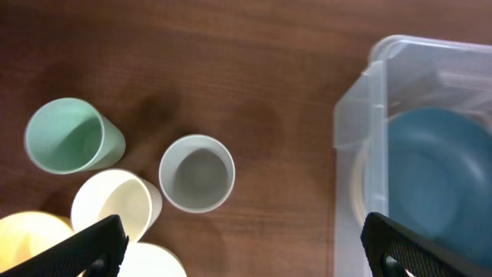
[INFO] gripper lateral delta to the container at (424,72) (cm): 19 to the right
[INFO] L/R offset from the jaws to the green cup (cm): 21 to the left
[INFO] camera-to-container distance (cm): 27
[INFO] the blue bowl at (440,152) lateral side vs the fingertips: right
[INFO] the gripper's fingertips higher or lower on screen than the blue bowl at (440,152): lower
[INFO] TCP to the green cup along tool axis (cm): 20
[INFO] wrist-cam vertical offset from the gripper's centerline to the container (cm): 2 up
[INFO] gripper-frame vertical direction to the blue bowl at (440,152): down
